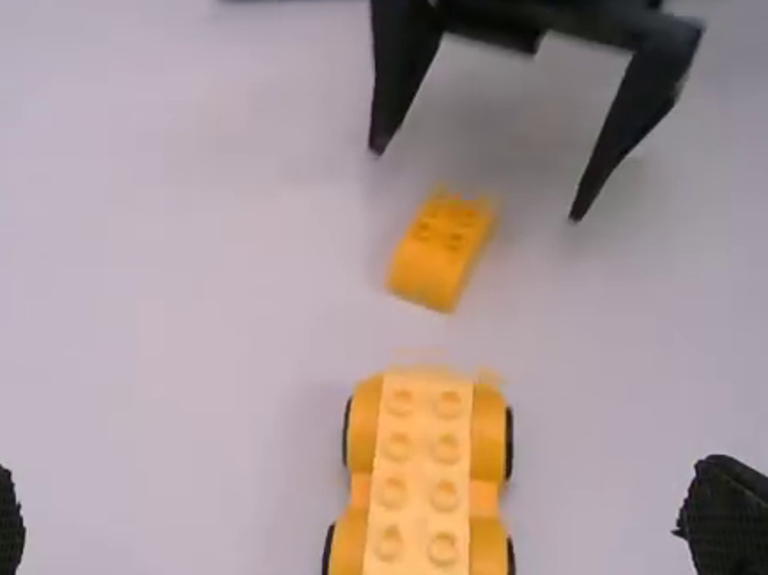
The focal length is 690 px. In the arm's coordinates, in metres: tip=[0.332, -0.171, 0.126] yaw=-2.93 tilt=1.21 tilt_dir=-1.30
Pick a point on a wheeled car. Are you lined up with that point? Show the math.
Wheeled car: pixel (418, 517)
Spot straight below the gripper: below the image
Gap right in the image ≈ 0.000 m
Gap up in the image ≈ 0.044 m
Image right, in the arm's axes = (cos(yaw), sin(yaw)) = (cos(-2.93), sin(-2.93)) = (-0.978, -0.210)
Image up, in the arm's axes = (-sin(yaw), cos(yaw)) = (0.210, -0.978)
Move = gap right * image right + gap up * image up = 0.000 * (-0.978, -0.210) + 0.044 * (0.210, -0.978) = (0.009, -0.043) m
New position = tip + move = (0.332, -0.171) + (0.009, -0.043) = (0.341, -0.214) m
Length of the move = sqrt(0.009^2 + (-0.043)^2) = 0.044 m
Lined up (within 0.02 m)? 0.044 >= 0.02, so no
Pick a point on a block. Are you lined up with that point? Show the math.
Block: pixel (441, 248)
Spot straight below the gripper: below the image
Gap right in the image ≈ 0.017 m
Gap up in the image ≈ 0.168 m
Image right, in the arm's axes = (cos(yaw), sin(yaw)) = (cos(-2.93), sin(-2.93)) = (-0.978, -0.210)
Image up, in the arm's axes = (-sin(yaw), cos(yaw)) = (0.210, -0.978)
Move = gap right * image right + gap up * image up = 0.017 * (-0.978, -0.210) + 0.168 * (0.210, -0.978) = (0.019, -0.168) m
New position = tip + move = (0.332, -0.171) + (0.019, -0.168) = (0.351, -0.339) m
Length of the move = sqrt(0.019^2 + (-0.168)^2) = 0.169 m
Lined up (within 0.02 m)? 0.169 >= 0.02, so no
